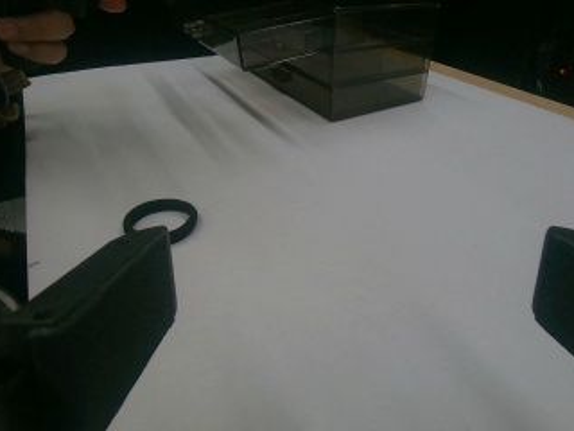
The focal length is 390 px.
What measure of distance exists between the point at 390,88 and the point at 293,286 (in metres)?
0.29

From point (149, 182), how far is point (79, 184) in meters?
0.05

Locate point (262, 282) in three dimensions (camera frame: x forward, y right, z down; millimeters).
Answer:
(219, -13, 37)

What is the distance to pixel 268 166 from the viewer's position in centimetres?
32.8

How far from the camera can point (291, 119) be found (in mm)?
409

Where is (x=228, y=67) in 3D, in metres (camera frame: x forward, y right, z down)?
(0.574, -0.084, -0.216)

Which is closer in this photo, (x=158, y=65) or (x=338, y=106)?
(x=338, y=106)

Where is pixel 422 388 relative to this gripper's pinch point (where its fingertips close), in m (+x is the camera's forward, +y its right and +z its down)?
(0.052, 0.042, 0.068)

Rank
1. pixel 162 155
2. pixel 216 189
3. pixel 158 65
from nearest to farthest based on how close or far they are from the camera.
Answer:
pixel 216 189
pixel 162 155
pixel 158 65

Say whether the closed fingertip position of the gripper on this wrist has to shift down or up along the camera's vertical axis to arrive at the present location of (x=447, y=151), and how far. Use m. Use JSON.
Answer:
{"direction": "up", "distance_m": 0.064}

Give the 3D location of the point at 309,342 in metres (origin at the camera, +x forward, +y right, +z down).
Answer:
(0.185, 0.011, 0.060)

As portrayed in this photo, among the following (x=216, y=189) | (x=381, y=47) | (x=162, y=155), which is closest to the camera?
(x=216, y=189)

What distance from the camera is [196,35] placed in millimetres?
407

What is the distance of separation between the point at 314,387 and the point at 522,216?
0.20 m

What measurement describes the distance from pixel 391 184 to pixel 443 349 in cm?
15.0

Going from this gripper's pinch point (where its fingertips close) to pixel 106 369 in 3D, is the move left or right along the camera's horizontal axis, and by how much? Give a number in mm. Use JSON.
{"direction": "left", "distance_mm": 44}

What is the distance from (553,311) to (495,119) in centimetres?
38.4

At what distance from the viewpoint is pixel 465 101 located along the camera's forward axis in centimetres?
45.0

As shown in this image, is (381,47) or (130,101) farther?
(130,101)

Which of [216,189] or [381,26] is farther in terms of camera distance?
[381,26]

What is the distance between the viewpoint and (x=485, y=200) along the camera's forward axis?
27.9 centimetres

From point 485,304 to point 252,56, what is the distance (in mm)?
262

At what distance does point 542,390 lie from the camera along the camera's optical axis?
160 millimetres

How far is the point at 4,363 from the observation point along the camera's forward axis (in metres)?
0.05

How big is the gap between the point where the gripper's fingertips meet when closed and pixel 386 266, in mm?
125

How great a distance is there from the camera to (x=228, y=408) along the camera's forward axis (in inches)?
6.33

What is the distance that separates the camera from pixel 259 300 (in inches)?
8.20
